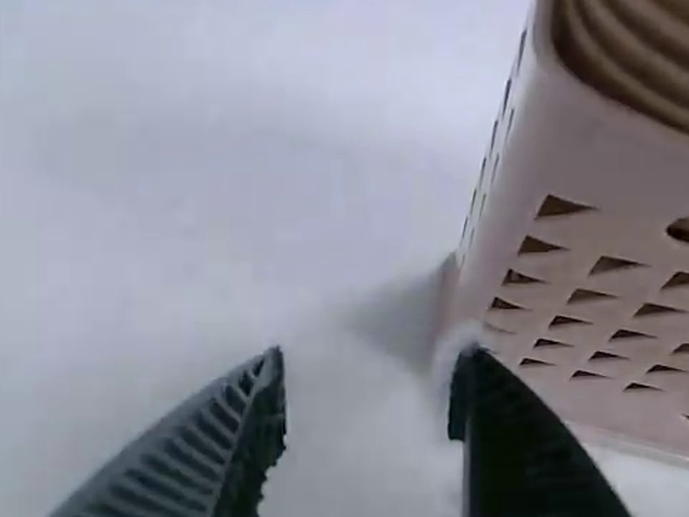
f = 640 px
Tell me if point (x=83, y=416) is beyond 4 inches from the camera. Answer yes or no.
yes

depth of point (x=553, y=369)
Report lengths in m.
0.190 meters

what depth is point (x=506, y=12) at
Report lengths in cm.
35.5 centimeters

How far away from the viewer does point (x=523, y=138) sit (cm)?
12.4 centimeters

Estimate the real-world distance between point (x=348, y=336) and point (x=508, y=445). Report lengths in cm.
15.6 centimeters

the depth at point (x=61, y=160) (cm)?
29.7 centimeters

